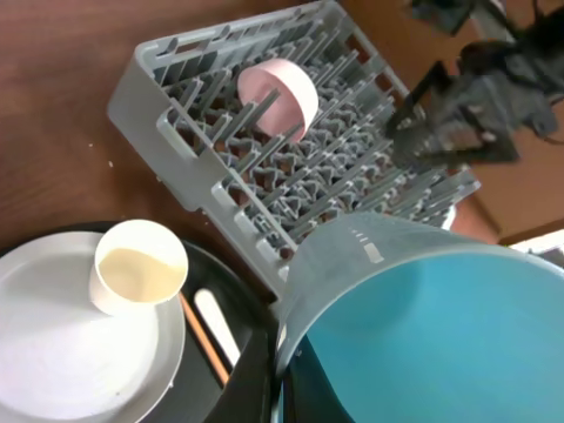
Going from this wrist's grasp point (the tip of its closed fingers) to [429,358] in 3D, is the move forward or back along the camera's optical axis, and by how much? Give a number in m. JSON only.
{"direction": "forward", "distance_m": 0.049}

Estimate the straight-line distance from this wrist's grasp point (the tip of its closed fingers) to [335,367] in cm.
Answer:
6.1

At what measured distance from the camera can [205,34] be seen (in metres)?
0.475

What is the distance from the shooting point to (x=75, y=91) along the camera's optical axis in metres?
0.458

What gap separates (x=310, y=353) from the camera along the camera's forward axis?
7.8 cm

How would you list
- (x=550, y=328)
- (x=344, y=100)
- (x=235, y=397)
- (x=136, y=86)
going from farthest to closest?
(x=344, y=100), (x=136, y=86), (x=550, y=328), (x=235, y=397)

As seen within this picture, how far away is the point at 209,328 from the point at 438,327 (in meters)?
0.316

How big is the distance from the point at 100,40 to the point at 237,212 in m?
0.311

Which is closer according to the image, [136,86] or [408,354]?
[408,354]

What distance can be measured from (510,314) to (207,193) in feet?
1.165

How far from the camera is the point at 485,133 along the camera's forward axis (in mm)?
261

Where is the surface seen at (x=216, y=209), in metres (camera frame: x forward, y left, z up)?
(0.440, 0.075, 0.002)

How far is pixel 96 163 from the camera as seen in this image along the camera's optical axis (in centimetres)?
43.4

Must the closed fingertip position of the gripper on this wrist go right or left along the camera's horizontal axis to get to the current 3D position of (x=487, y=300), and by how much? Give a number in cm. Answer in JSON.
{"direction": "right", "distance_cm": 7.2}

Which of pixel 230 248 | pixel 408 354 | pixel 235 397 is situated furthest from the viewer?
pixel 230 248

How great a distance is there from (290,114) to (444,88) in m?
0.225

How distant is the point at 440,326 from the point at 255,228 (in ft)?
0.999

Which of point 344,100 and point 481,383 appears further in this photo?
point 344,100

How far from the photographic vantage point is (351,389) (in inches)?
5.55

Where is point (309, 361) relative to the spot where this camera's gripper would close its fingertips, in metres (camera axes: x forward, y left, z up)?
(-0.021, -0.006, 0.005)

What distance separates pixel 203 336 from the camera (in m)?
0.410

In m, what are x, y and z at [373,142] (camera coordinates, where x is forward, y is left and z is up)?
(0.738, -0.176, 0.133)

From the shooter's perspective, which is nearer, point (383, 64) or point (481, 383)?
point (481, 383)

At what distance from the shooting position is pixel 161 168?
45.7cm

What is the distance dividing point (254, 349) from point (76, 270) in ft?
1.144

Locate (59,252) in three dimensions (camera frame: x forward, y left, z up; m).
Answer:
(0.361, 0.212, -0.039)

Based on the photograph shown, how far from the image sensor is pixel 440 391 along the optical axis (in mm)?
137
